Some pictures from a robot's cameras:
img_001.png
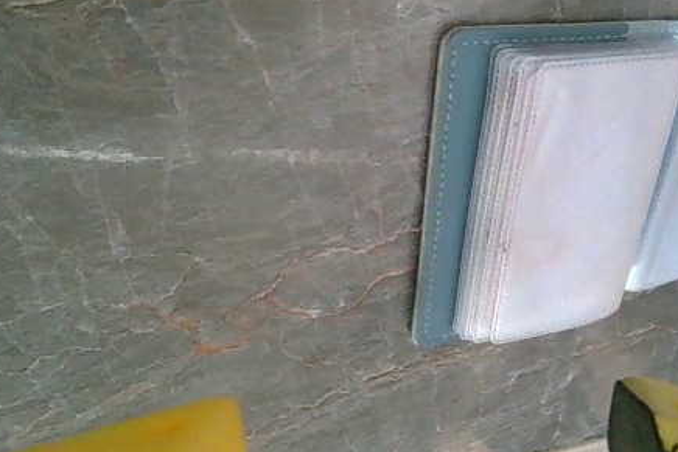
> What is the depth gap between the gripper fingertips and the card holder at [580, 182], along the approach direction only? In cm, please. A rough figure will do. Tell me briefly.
9 cm forward.
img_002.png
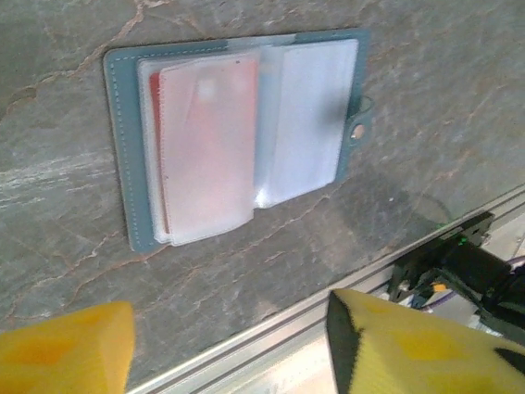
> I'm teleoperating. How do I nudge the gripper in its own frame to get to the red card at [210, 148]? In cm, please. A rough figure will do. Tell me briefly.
The fingertips need to go 1 cm to the left, 0 cm up and 10 cm forward.
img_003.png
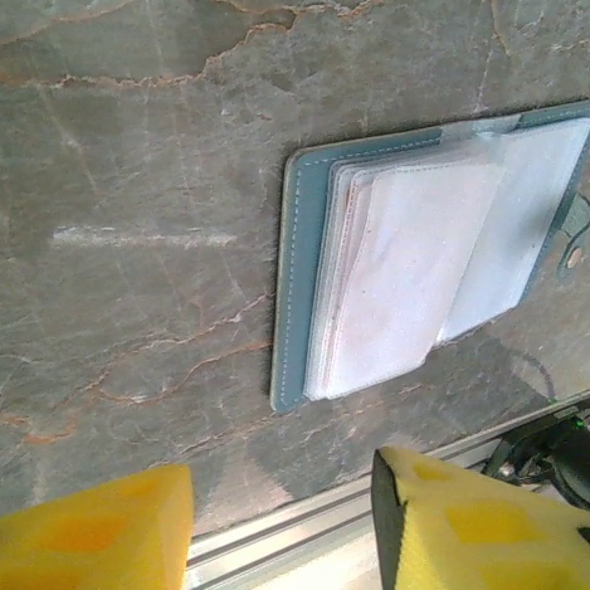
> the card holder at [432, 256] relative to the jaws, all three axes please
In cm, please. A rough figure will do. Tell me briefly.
Approximately 5 cm to the right, 1 cm up and 9 cm forward.
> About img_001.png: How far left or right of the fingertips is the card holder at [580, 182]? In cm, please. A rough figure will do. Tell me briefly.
About 4 cm to the right.
